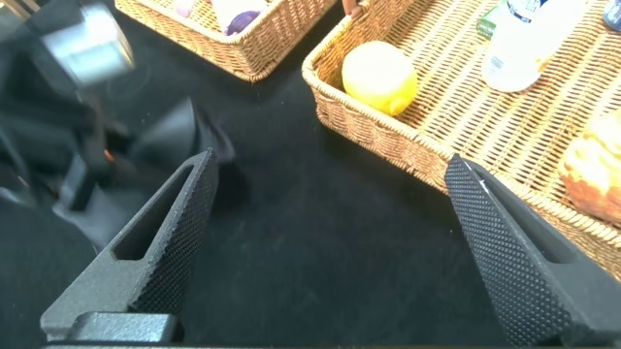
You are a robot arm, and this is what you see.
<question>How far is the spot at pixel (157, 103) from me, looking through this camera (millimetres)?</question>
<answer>About 424 millimetres.</answer>
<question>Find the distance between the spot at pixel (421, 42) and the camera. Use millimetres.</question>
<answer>About 354 millimetres from the camera.</answer>
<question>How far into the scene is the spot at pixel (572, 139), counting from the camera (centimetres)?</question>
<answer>Maybe 27.2 centimetres.</answer>
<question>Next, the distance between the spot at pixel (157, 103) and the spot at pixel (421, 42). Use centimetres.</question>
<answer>Estimated: 34.3 centimetres.</answer>
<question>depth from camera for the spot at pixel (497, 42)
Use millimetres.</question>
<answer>About 268 millimetres.</answer>
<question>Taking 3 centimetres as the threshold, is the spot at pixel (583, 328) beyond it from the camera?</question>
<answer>yep</answer>
